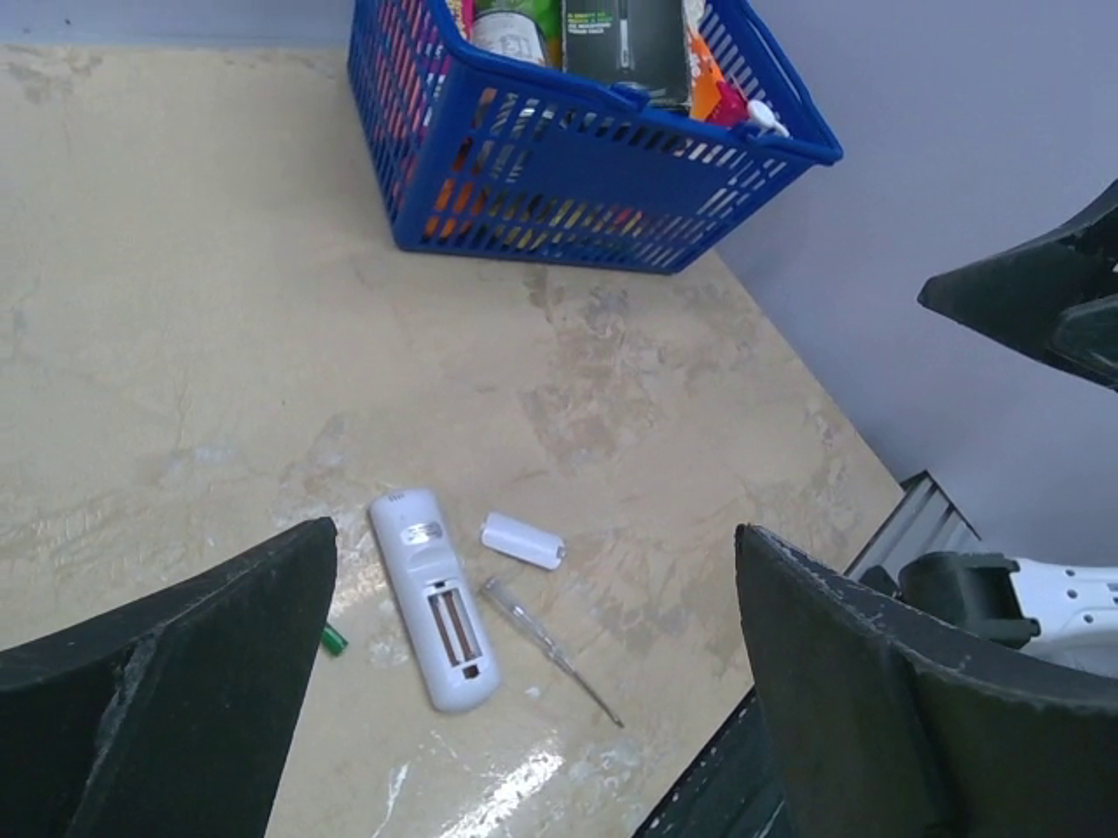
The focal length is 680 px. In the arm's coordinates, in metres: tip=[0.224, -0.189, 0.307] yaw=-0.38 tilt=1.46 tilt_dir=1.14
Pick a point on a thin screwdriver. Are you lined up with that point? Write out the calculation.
Thin screwdriver: pixel (495, 589)
Where the gripper would land if lowered vertically: (304, 749)
Error right in the image ≈ 0.104 m
Error up in the image ≈ 0.108 m
Image right, in the arm's axes = (cos(yaw), sin(yaw)) = (cos(-0.38), sin(-0.38)) = (0.929, -0.371)
Image up, in the arm's axes = (-sin(yaw), cos(yaw)) = (0.371, 0.929)
Move = error right * image right + error up * image up = 0.104 * (0.929, -0.371) + 0.108 * (0.371, 0.929) = (0.137, 0.062) m
Target = tip + move = (0.224, -0.189) + (0.137, 0.062) = (0.361, -0.127) m
Distance to move = sqrt(0.137^2 + 0.062^2) = 0.150 m
Lined up (within 0.02 m)? 0.150 >= 0.02, so no
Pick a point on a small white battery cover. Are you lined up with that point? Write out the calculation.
Small white battery cover: pixel (510, 536)
Where the gripper would land if lowered vertically: (304, 749)
Error right in the image ≈ 0.111 m
Error up in the image ≈ 0.147 m
Image right, in the arm's axes = (cos(yaw), sin(yaw)) = (cos(-0.38), sin(-0.38)) = (0.929, -0.371)
Image up, in the arm's axes = (-sin(yaw), cos(yaw)) = (0.371, 0.929)
Move = error right * image right + error up * image up = 0.111 * (0.929, -0.371) + 0.147 * (0.371, 0.929) = (0.158, 0.095) m
Target = tip + move = (0.224, -0.189) + (0.158, 0.095) = (0.382, -0.094) m
Distance to move = sqrt(0.158^2 + 0.095^2) = 0.184 m
Lined up (within 0.02 m)? 0.184 >= 0.02, so no
